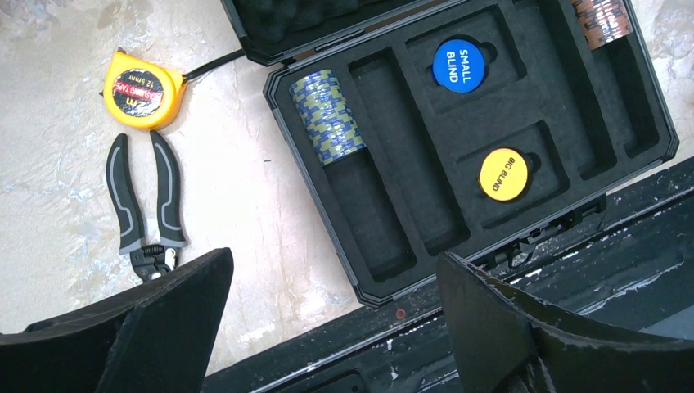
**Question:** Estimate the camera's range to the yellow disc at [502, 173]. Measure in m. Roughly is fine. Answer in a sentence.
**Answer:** The yellow disc at [502, 173] appears at a camera distance of 0.32 m.

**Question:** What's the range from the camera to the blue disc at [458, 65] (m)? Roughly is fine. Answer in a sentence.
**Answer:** The blue disc at [458, 65] has a depth from the camera of 0.31 m.

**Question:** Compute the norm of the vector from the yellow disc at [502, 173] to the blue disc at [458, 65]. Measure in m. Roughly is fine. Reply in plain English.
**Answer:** Straight-line distance, the yellow disc at [502, 173] to the blue disc at [458, 65]: 0.11 m.

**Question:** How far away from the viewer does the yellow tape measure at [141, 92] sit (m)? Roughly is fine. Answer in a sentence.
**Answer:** Judging by eye, the yellow tape measure at [141, 92] is 0.29 m from the camera.

